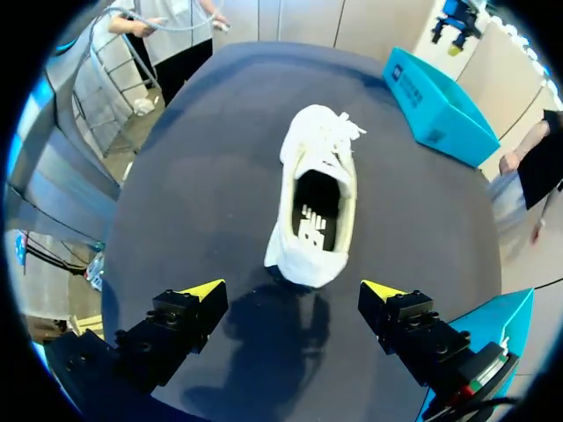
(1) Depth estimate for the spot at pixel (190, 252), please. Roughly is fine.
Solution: About 9 in.
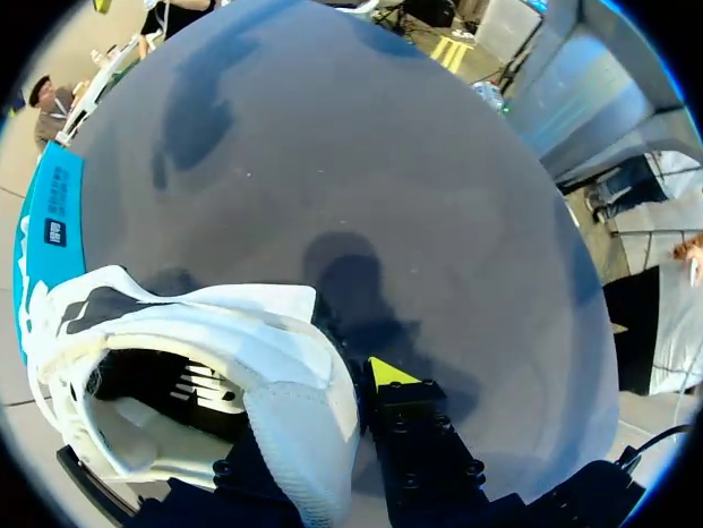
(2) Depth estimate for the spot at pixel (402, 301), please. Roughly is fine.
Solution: About 8 in.
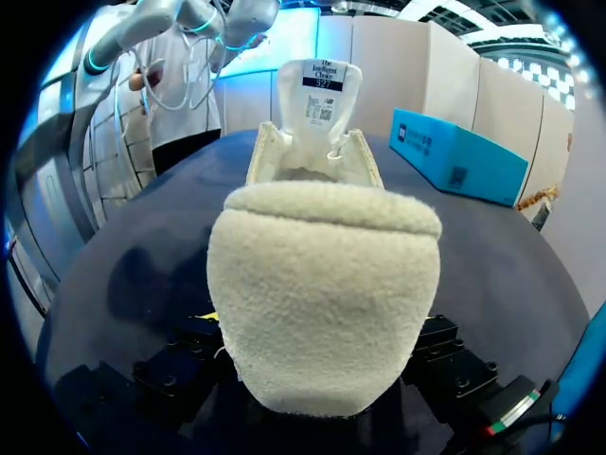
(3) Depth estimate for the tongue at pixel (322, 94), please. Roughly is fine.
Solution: About 5 in.
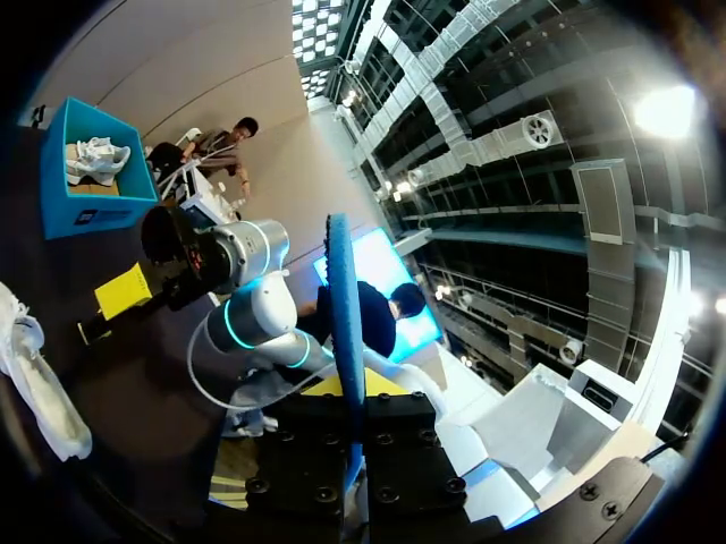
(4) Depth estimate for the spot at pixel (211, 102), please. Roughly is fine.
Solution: About 57 in.
